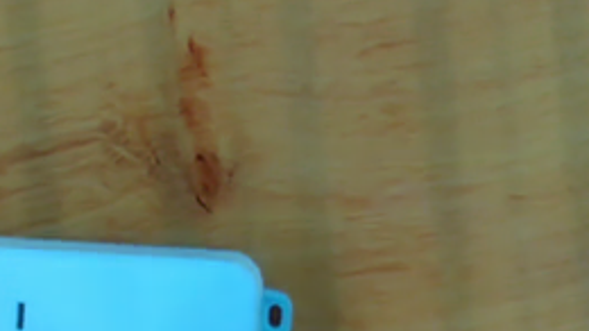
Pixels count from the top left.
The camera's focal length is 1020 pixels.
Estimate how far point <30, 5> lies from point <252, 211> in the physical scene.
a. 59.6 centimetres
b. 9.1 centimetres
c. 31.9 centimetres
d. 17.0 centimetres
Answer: b
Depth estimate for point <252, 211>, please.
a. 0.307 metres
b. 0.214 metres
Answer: a
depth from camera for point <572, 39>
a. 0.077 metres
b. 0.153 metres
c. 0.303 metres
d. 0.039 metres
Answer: c
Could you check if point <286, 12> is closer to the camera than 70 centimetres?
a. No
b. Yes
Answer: b
